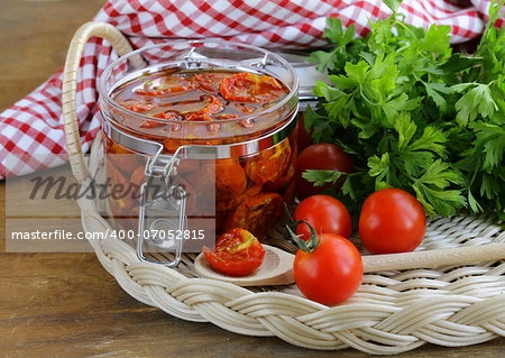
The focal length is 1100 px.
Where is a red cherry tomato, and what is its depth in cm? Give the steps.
Location: (329, 271)
Edges: (302, 292), (356, 248)
Size in the image = sqrt((356 - 302)^2 + (292 - 248)^2) = 70 px
True size: about 3.4 cm
Depth = focal length * true size / size in the image = 1100 * 3.4 / 70 = 53.4 cm
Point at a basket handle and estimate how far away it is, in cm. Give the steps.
Location: (73, 86)
Edges: (75, 177), (95, 23)
Size in the image = sqrt((95 - 75)^2 + (177 - 23)^2) = 155 px
True size: about 8.9 cm
Depth = focal length * true size / size in the image = 1100 * 8.9 / 155 = 63.2 cm
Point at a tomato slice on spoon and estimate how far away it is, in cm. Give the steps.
Location: (236, 253)
Edges: (207, 258), (264, 249)
Size in the image = sqrt((264 - 207)^2 + (258 - 249)^2) = 58 px
True size: about 3.0 cm
Depth = focal length * true size / size in the image = 1100 * 3.0 / 58 = 56.9 cm
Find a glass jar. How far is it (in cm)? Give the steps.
Location: (228, 144)
Edges: (98, 88), (293, 180)
Size in the image = sqrt((293 - 98)^2 + (180 - 88)^2) = 216 px
True size: about 11.6 cm
Depth = focal length * true size / size in the image = 1100 * 11.6 / 216 = 59.1 cm
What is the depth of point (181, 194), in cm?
57.8
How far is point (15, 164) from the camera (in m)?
0.69
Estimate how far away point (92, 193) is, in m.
0.63
